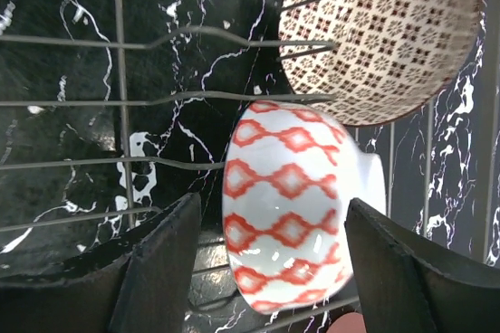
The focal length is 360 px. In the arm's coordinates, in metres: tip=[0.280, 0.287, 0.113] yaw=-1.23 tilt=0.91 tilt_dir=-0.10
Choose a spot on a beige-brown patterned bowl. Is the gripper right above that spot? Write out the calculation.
Beige-brown patterned bowl: at (402, 17)
Where the gripper would land: (270, 205)
Error right in the image ≈ 0.101 m
Error up in the image ≈ 0.098 m
Image right, in the arm's axes = (cos(yaw), sin(yaw)) = (cos(-1.23), sin(-1.23)) = (0.334, -0.942)
Image up, in the arm's axes = (-sin(yaw), cos(yaw)) = (0.942, 0.334)
Move = error right · image right + error up · image up = 0.101 · (0.334, -0.942) + 0.098 · (0.942, 0.334) = (0.126, -0.062) m
Target = tip + move = (0.280, 0.287) + (0.126, -0.062) = (0.406, 0.225) m
Distance to move = √(0.126² + (-0.062)²) = 0.140 m
Lined up (within 0.02 m)? 0.140 ≥ 0.02, so no
